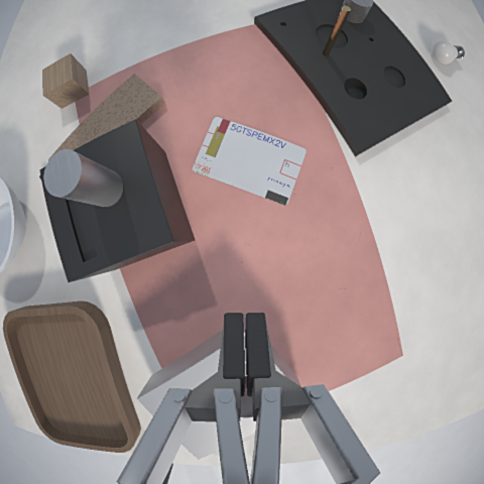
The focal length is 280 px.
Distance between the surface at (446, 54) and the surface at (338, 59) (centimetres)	14.4 cm
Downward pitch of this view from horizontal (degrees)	89 deg
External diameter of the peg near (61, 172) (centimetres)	2.3 cm
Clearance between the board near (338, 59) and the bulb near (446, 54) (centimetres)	2.5 cm
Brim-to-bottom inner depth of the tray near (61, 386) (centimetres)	1.5 cm
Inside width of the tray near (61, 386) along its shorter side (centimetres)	11.9 cm
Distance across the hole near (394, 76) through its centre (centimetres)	2.6 cm
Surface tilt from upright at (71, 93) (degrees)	0 deg
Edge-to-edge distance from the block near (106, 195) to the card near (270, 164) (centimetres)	1.7 cm
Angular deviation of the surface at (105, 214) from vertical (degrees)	90 deg
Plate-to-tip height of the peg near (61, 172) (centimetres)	4.9 cm
